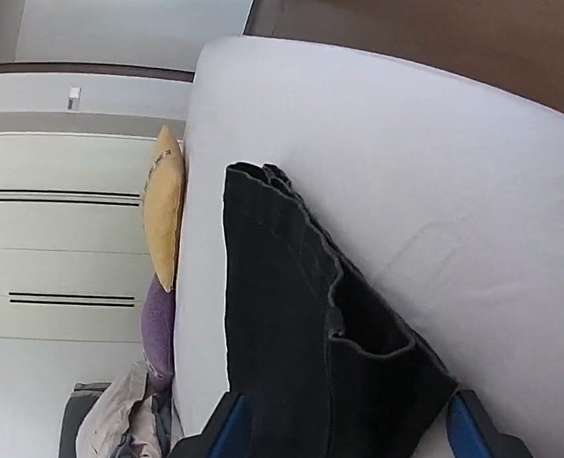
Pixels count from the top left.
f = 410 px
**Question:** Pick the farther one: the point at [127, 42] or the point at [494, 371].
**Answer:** The more distant is the point at [127, 42].

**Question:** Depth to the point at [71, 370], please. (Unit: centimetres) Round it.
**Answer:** Roughly 280 centimeters from the viewpoint.

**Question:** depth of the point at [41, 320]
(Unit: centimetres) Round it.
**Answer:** Around 292 centimeters.

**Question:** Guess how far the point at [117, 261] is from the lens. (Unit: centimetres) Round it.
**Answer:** Estimated at 294 centimeters.

